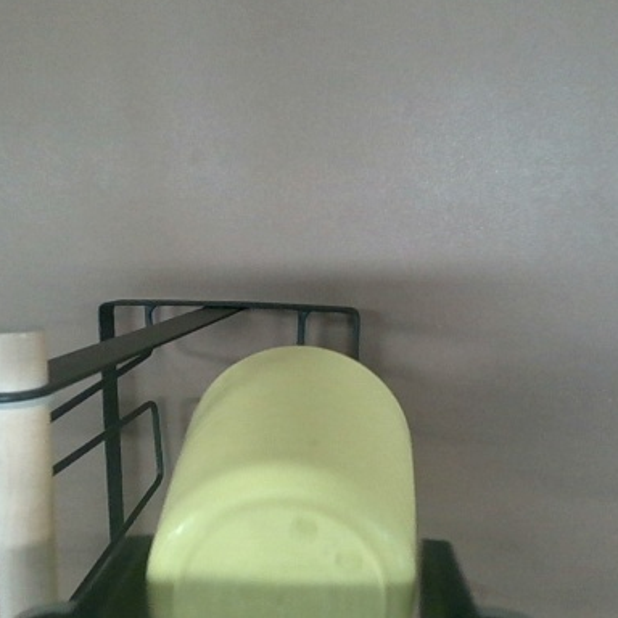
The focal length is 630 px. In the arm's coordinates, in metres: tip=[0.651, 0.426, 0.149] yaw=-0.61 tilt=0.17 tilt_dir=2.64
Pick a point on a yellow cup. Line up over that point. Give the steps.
Yellow cup: at (282, 531)
Where the gripper would land: (291, 567)
Error right in the image ~ 0.004 m
Error up in the image ~ 0.022 m
Image right, in the arm's axes = (cos(yaw), sin(yaw)) = (cos(-0.61), sin(-0.61)) = (0.820, -0.573)
Image up, in the arm's axes = (-sin(yaw), cos(yaw)) = (0.573, 0.820)
Move = error right * image right + error up * image up = 0.004 * (0.820, -0.573) + 0.022 * (0.573, 0.820) = (0.016, 0.016) m
Goal = tip + move = (0.651, 0.426) + (0.016, 0.016) = (0.667, 0.442) m
Length of the move = sqrt(0.016**2 + 0.016**2) = 0.023 m
Already lined up (within 0.02 m)? 0.023 >= 0.02, so no
